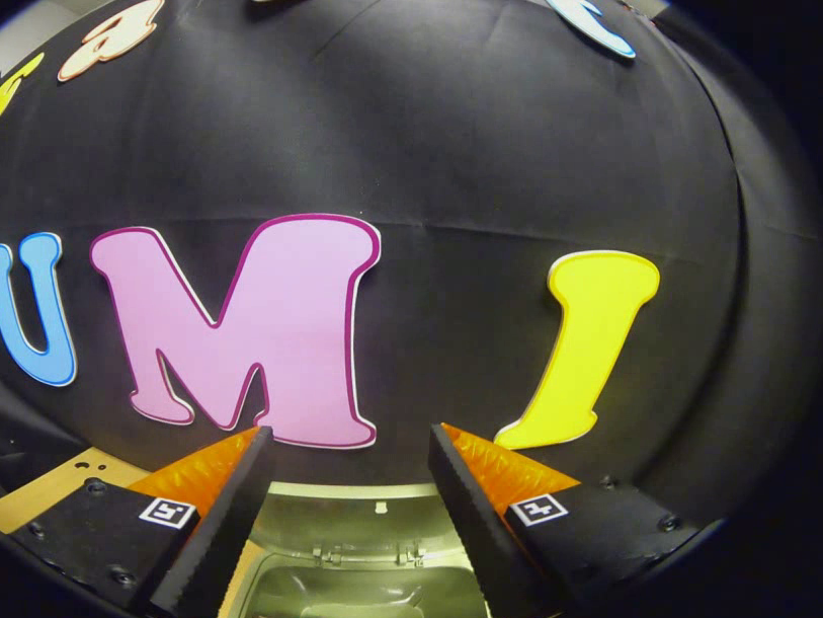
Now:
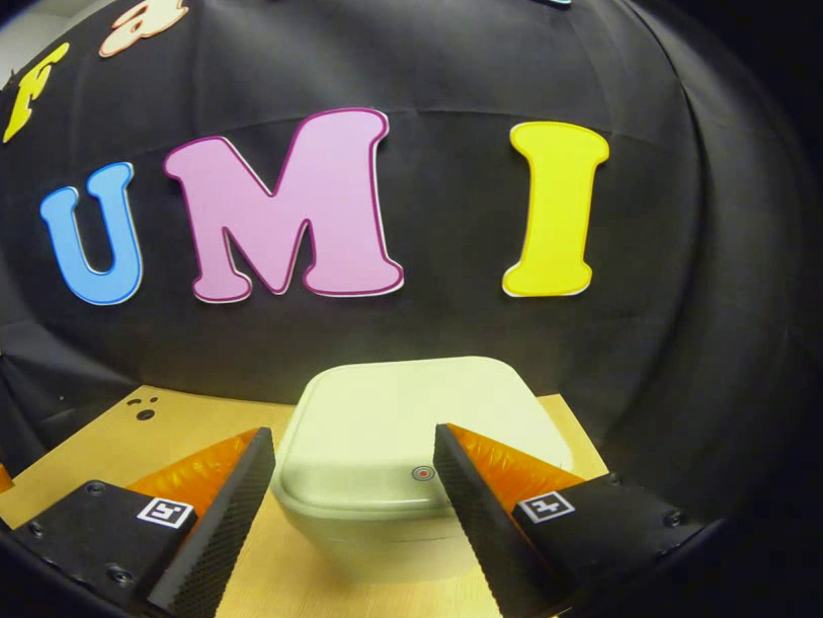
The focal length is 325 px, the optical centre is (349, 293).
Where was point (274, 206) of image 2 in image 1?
[217, 339]
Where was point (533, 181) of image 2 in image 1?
[562, 337]
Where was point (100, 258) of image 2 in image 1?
[36, 335]
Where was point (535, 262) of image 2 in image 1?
[536, 419]
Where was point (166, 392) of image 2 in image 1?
[115, 461]
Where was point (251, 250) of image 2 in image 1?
[191, 382]
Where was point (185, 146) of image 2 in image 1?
[114, 233]
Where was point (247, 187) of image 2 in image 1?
[184, 309]
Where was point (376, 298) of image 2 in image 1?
[340, 450]
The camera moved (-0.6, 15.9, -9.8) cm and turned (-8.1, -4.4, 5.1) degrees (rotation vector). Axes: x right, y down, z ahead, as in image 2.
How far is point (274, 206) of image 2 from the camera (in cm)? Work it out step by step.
In image 1: (217, 339)
Lens distortion: too large to triangulate
Depth ~ 43.7 cm
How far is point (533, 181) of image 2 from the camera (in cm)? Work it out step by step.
In image 1: (562, 337)
Lens distortion: too large to triangulate
Depth ~ 36.4 cm
